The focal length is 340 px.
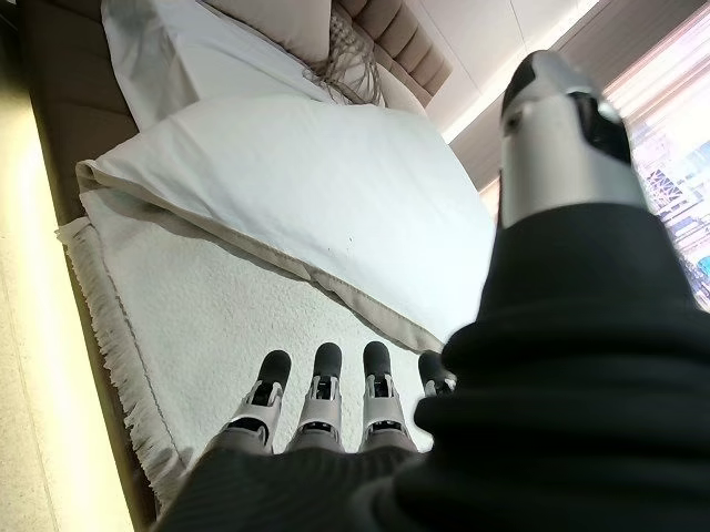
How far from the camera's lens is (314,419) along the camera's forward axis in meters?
0.109

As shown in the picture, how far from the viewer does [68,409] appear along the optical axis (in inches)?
18.80

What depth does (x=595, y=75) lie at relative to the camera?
7.503ft

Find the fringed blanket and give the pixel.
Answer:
(222, 321)

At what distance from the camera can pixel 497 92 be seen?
2439 mm

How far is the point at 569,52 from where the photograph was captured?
7.458ft

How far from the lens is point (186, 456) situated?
1.039 feet

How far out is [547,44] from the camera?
7.440 feet
